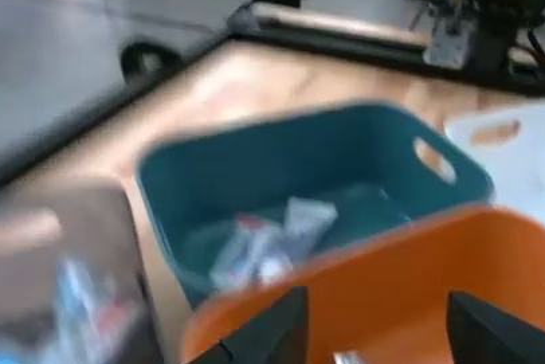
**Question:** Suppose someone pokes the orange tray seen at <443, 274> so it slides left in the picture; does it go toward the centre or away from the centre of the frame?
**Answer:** toward the centre

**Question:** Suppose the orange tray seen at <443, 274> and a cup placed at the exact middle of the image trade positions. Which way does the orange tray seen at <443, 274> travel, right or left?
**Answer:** left

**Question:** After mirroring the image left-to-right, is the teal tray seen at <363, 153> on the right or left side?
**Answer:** left

